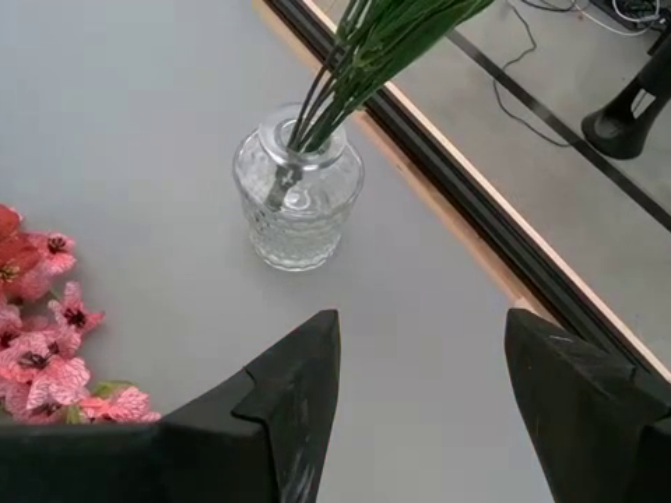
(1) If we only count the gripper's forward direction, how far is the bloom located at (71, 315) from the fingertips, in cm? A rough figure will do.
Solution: approximately 13 cm
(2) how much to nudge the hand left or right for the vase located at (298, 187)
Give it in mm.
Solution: left by 54 mm
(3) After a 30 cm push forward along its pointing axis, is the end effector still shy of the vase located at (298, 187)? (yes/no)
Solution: no
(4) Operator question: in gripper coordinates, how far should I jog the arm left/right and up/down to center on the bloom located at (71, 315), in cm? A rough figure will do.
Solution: left by 18 cm / down by 7 cm
